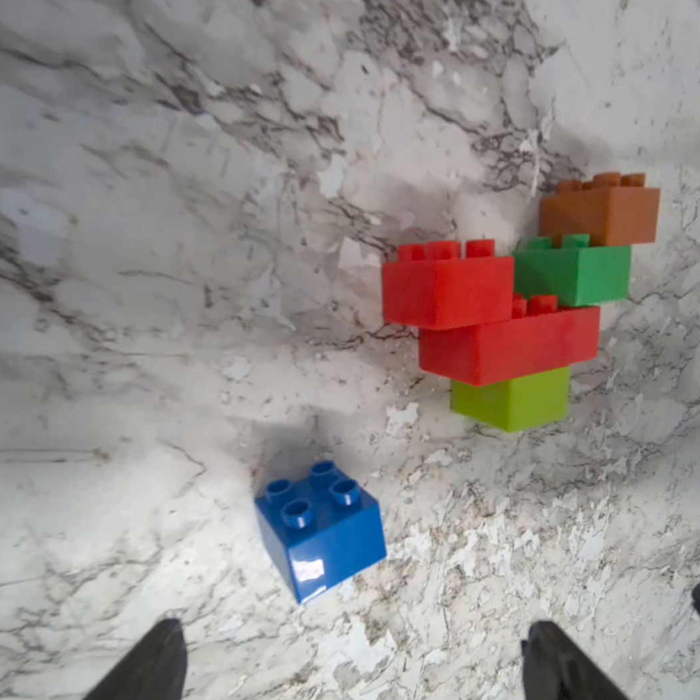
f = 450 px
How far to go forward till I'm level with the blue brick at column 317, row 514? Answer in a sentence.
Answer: The approach-axis offset between the TCP and the blue brick at column 317, row 514 is 1.7 inches.
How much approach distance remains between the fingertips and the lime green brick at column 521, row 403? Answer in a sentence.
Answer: The lime green brick at column 521, row 403 lies ahead of the gripper tips, along the gripper axis, by 3.0 inches.
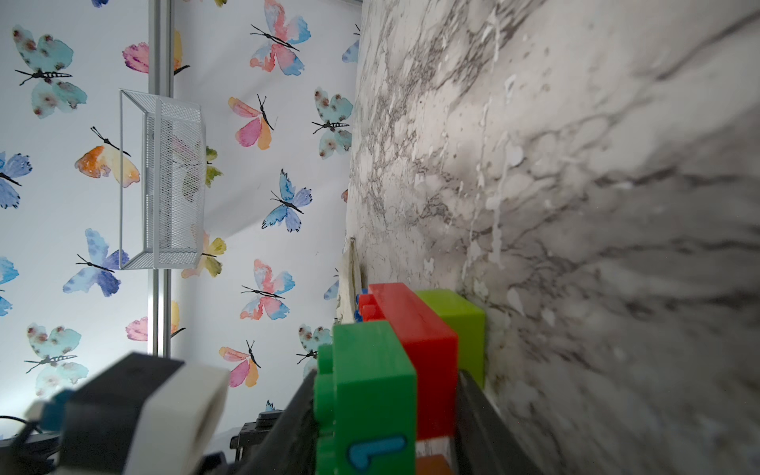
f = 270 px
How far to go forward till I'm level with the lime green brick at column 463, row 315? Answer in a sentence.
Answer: The approach-axis offset between the TCP and the lime green brick at column 463, row 315 is 0.6 inches.
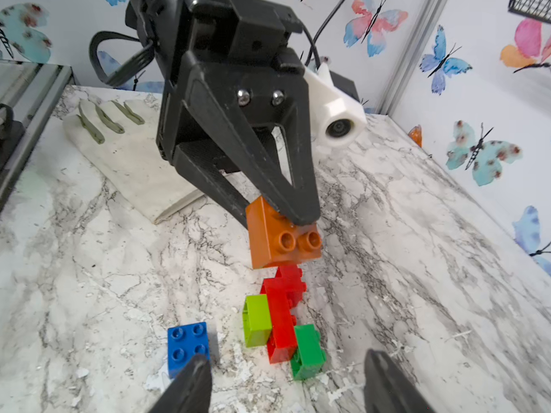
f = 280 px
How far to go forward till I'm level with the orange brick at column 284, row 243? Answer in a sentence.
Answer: The approach-axis offset between the TCP and the orange brick at column 284, row 243 is 1.8 inches.
